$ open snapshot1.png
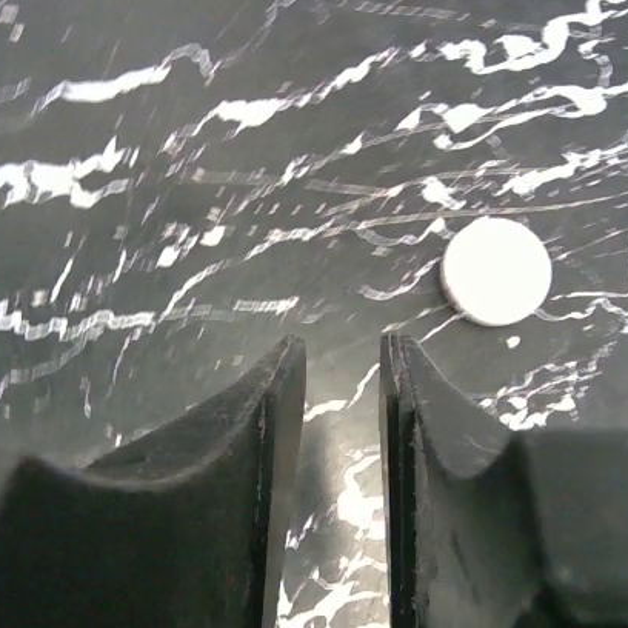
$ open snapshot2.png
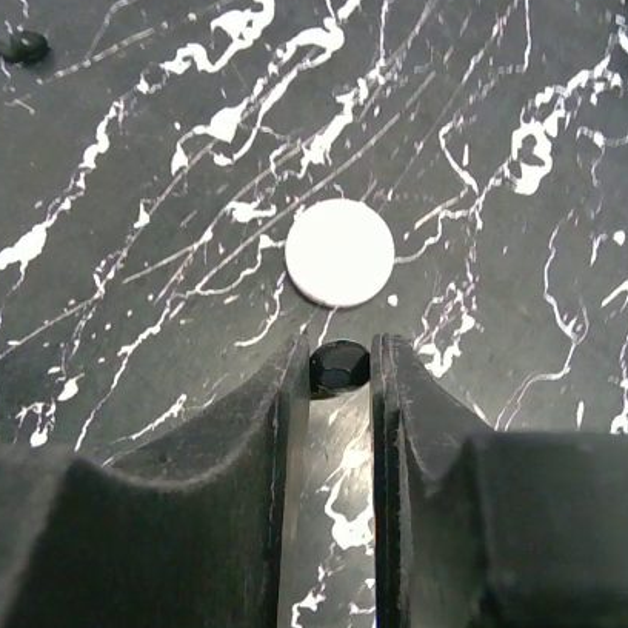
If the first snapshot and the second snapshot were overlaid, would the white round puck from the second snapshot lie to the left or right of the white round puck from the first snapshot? left
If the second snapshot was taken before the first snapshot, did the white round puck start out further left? yes
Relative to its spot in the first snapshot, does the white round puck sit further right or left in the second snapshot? left
